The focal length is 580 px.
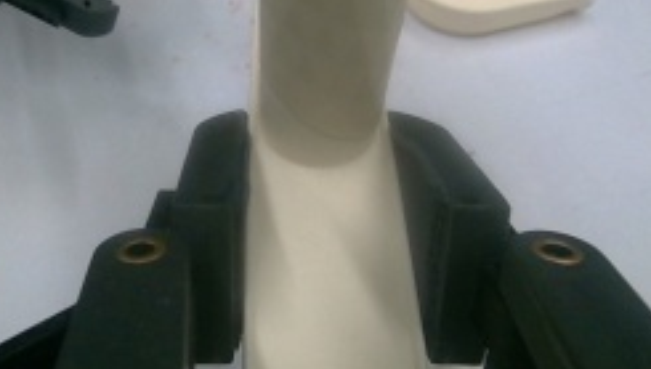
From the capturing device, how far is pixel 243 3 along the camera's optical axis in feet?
1.05

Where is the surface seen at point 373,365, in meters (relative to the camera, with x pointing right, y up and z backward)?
(0.006, -0.024, -0.078)

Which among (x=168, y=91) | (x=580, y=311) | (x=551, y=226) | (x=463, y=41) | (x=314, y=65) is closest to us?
(x=580, y=311)

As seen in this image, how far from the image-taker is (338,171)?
0.10 meters

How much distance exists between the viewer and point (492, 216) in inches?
3.14

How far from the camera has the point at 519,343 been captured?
7.3 cm

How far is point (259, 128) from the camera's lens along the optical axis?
0.10 metres

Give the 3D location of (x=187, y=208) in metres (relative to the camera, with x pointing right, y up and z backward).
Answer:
(-0.019, -0.003, -0.076)

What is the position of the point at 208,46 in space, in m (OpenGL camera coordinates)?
(-0.062, 0.073, -0.297)

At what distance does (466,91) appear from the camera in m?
0.29

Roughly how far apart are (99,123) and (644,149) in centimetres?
25.4

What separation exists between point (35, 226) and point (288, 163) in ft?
0.56

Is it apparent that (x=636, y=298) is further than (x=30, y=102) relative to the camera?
No

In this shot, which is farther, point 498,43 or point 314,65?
point 498,43

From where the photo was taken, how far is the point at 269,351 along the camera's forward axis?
79 millimetres

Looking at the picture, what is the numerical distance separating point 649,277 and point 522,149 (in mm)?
72

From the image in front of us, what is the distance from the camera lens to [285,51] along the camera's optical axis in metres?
0.09

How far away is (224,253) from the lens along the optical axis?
3.05 inches

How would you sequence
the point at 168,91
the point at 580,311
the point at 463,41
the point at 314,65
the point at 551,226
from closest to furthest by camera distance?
the point at 580,311
the point at 314,65
the point at 551,226
the point at 168,91
the point at 463,41

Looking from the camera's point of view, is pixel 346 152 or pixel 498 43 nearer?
pixel 346 152

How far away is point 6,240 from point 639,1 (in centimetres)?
36.5

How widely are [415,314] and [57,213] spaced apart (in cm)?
19.1

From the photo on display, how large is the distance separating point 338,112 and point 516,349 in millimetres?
42
